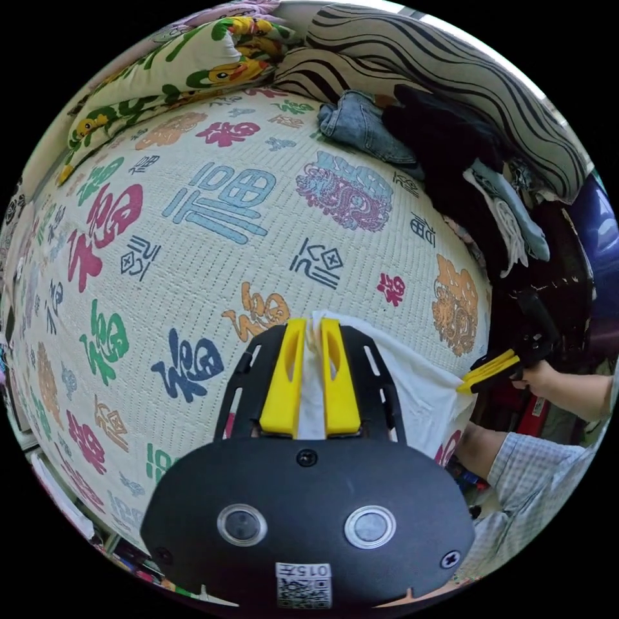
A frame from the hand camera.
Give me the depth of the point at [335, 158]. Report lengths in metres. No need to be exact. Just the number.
0.26

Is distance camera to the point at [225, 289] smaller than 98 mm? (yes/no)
no

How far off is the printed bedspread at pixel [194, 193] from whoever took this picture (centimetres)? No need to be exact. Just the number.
19

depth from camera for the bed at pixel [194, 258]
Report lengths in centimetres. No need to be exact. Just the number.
19

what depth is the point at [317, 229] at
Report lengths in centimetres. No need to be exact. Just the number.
23

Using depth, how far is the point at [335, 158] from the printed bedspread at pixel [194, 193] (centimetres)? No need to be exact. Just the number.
26

